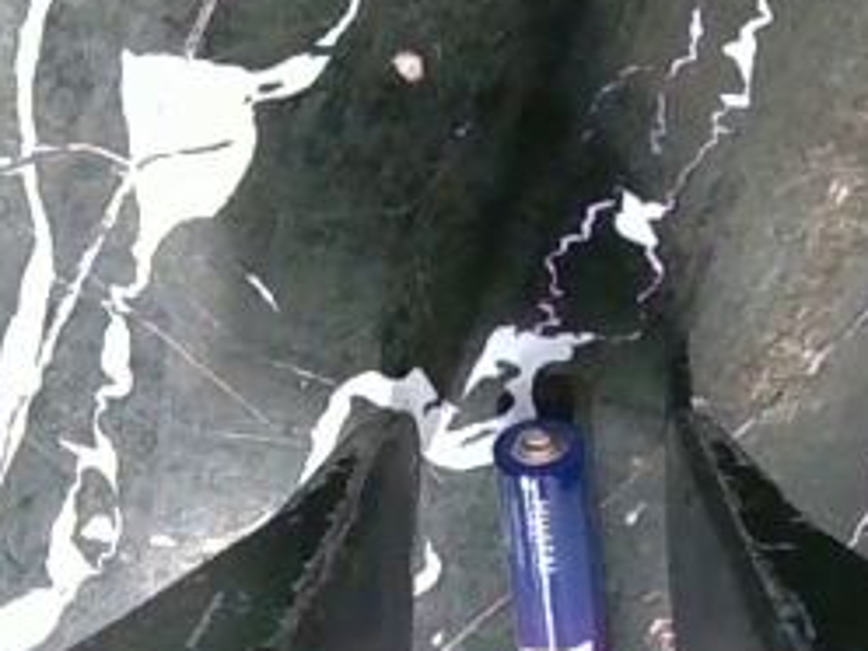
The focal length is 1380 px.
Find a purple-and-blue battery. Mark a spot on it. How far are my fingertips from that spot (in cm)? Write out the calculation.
Where the fingertips would meet: at (546, 449), depth ≈ 14.9 cm
Purple-and-blue battery: at (537, 456), depth ≈ 15.1 cm
Forward = object depth - fingertip depth = 15.1 - 14.9 = 0.2 cm
Right of the fingertips ≈ -0.1 cm
Down from the fingertips ≈ 0.1 cm
Distance = sqrt(forward^2 + right^2 + down^2) = sqrt(0.2^2 + (-0.1)^2 + 0.1^2) = 0.2 cm
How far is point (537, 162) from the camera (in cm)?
13.7
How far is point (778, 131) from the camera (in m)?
0.14
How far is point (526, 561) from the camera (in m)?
0.16
